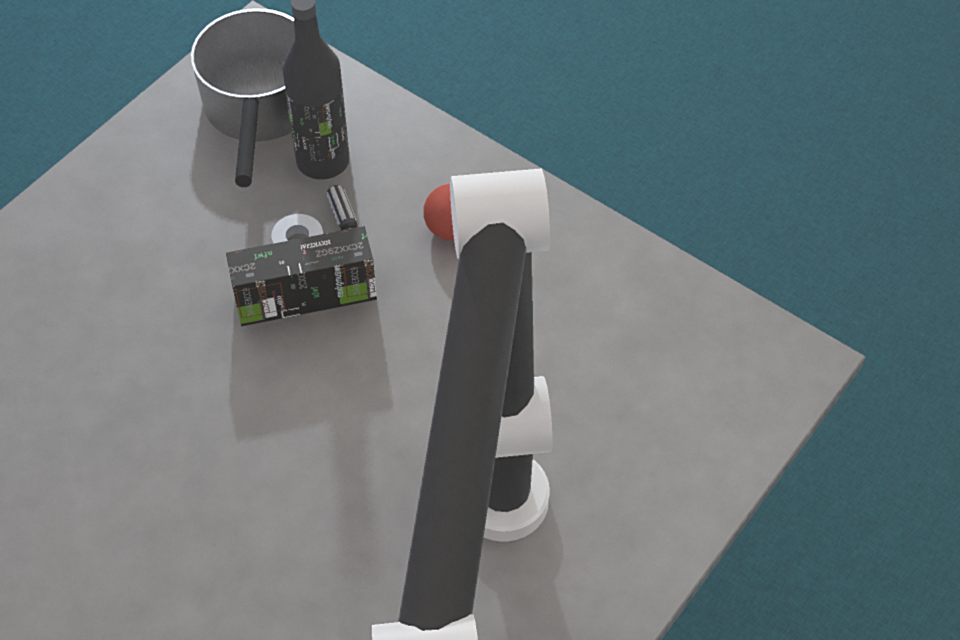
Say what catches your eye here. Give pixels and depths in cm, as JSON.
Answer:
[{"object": "box", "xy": [302, 275], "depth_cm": 190.4}, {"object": "screwdriver", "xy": [341, 207], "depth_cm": 204.4}]

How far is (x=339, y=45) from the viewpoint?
3121 millimetres

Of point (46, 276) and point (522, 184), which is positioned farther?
point (46, 276)

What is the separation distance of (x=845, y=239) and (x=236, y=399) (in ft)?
4.580

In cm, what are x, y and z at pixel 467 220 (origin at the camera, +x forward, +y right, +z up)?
(146.5, -1.2, 9.7)

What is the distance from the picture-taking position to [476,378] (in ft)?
4.605

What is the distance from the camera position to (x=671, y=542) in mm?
1792

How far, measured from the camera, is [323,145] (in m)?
2.044

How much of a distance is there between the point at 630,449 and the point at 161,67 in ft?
5.345

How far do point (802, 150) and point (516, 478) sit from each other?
1.480 meters

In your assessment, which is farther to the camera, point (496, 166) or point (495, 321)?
point (496, 166)

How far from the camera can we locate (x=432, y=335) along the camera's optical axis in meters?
1.957

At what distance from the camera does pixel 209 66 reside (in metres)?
2.181

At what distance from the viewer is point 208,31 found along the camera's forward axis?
2.141 meters

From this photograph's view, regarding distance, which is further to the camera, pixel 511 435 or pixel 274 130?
pixel 274 130

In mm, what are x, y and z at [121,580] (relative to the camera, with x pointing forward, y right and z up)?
(1762, -420, -305)

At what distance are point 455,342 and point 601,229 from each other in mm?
674

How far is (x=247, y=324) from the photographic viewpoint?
6.436 ft
